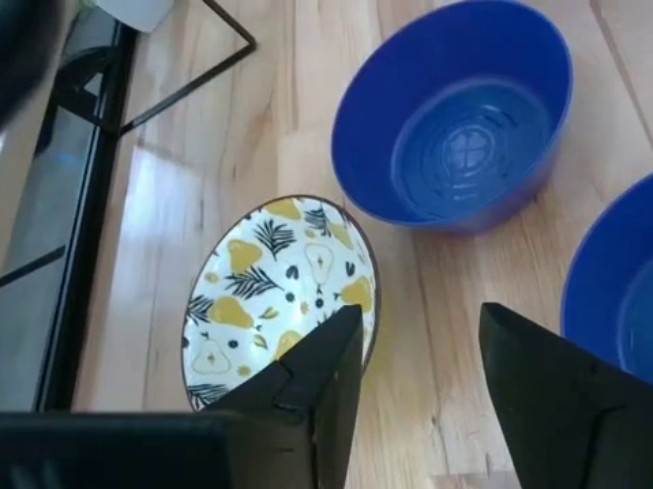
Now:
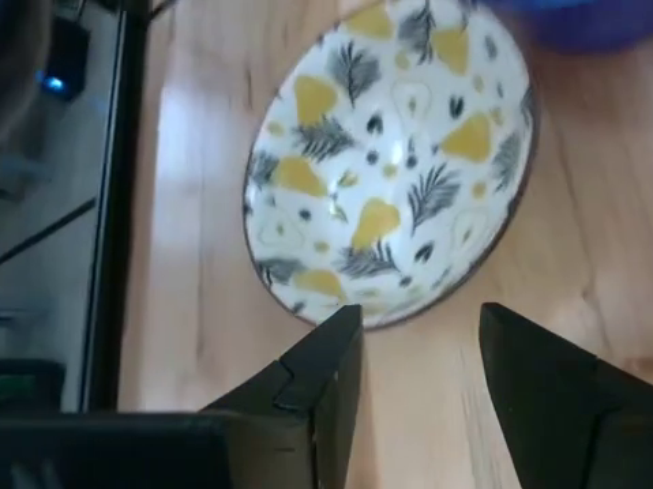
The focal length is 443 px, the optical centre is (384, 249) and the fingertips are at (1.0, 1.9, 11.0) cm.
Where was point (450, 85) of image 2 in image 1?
[345, 253]
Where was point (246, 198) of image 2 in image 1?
[185, 331]
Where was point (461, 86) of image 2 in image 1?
[352, 256]
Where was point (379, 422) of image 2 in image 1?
out of view
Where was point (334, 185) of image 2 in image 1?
[259, 318]
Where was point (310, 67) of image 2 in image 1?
[239, 234]
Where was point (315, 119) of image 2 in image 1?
[244, 268]
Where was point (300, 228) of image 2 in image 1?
[228, 355]
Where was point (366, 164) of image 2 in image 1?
[285, 301]
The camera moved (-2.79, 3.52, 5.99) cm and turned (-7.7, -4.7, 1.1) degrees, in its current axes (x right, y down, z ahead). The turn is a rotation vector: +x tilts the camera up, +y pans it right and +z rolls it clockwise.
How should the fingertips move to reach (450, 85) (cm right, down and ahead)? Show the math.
In image 1: (345, 253)
Lens distortion: small
With the camera's turn undone = (345, 253) rotated by (7.7, 4.7, -1.1) degrees = (381, 194)
Shift in y = 194 - 85 = 109 px
Pixels from centre = 194 - 249 = -55 px
Depth = (focal length * move down - pixels from centre * move ahead) / shift = (443 * 3.52 - (-55) * 5.99) / 109 = (1559.36 - (-329.45)) / 109 = 1888.81 / 109 = 17.3 cm
Right of the camera = (x - centre x) * depth / focal length = (450 - 384) * 17.3 / 443 = 2.6 cm
Down from the camera = (y - centre y) * depth / focal length = (85 - 249) * 17.3 / 443 = -6.4 cm
Offset = (right, down, depth) - fingertips = (2.6, -6.4, 17.3) - (1.0, 1.9, 11.0) = (1.6, -8.3, 6.3) cm
Would closing now pinch that exact spot? no
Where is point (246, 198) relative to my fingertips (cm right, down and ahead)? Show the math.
In image 1: (185, 331)
Lens distortion: small
With the camera's turn undone = (185, 331) rotated by (7.7, 4.7, -1.1) degrees = (231, 272)
Shift in y = 272 - 198 = 74 px
Pixels from centre = 272 - 249 = 23 px
Depth = (focal length * move down - pixels from centre * move ahead) / shift = (443 * 3.52 - 23 * 5.99) / 74 = (1559.36 - 137.77) / 74 = 1421.59 / 74 = 19.2 cm
Right of the camera = (x - centre x) * depth / focal length = (246 - 384) * 19.2 / 443 = -6.0 cm
Down from the camera = (y - centre y) * depth / focal length = (198 - 249) * 19.2 / 443 = -2.2 cm
Offset = (right, down, depth) - fingertips = (-6.0, -2.2, 19.2) - (1.0, 1.9, 11.0) = (-7.0, -4.1, 8.2) cm
Would closing now pinch that exact spot? no
